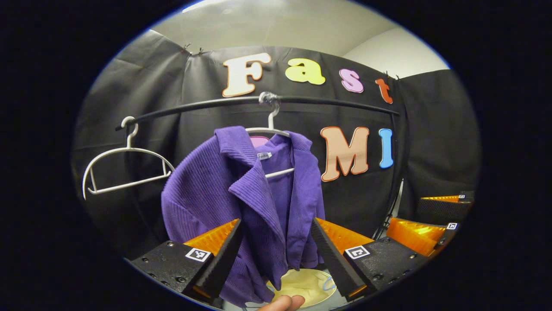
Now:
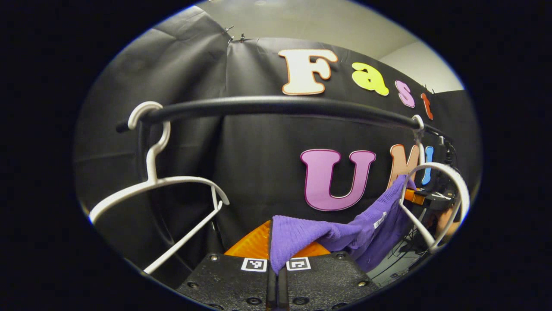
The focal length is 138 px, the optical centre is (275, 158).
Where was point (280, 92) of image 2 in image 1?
[221, 96]
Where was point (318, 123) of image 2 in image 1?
[248, 116]
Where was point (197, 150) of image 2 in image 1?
[161, 143]
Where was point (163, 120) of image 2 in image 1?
[134, 123]
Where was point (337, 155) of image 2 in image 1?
[266, 140]
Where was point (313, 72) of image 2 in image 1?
[247, 75]
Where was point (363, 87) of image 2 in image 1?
[294, 80]
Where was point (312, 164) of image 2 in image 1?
hidden
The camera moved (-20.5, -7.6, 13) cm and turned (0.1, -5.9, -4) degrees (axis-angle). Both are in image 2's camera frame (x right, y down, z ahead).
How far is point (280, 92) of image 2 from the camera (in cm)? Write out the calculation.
In image 1: (221, 96)
Lens distortion: too large to triangulate
Depth by eye ≈ 48.0 cm
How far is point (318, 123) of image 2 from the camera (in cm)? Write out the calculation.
In image 1: (248, 116)
Lens distortion: too large to triangulate
Depth by eye ≈ 47.7 cm
